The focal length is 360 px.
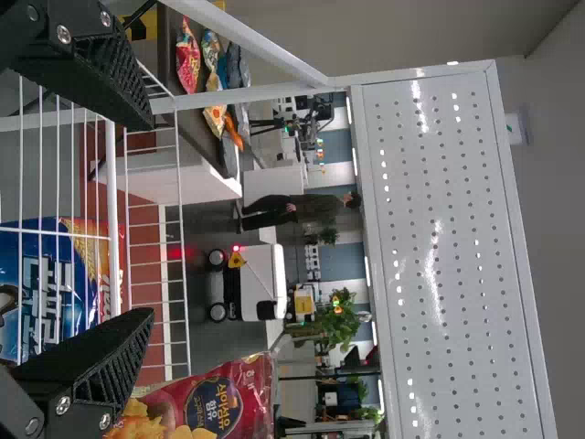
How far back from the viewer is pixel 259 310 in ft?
11.14

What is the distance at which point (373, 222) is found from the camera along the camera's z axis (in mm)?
459

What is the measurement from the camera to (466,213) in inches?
17.63

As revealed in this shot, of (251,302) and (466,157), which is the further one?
(251,302)

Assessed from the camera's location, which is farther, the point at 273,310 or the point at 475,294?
the point at 273,310

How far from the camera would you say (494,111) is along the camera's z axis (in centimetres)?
45.9

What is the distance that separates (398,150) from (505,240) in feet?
0.56

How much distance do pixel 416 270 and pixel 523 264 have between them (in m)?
0.13

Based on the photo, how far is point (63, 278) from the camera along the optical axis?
0.44 meters

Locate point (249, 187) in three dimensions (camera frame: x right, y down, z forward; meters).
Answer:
(-0.697, -0.455, 5.408)

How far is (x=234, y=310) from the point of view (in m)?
3.52

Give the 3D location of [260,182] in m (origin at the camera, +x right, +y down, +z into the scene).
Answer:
(-0.548, -0.526, 5.428)

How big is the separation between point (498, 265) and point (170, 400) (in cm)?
41.7

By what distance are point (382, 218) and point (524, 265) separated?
178 mm

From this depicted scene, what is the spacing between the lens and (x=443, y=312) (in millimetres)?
438

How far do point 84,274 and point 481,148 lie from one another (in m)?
0.53

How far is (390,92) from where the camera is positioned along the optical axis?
0.48 metres

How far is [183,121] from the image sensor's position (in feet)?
4.18

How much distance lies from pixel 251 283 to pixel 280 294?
294 mm

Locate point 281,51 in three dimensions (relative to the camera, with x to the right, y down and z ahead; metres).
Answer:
(-0.017, -0.190, 0.410)
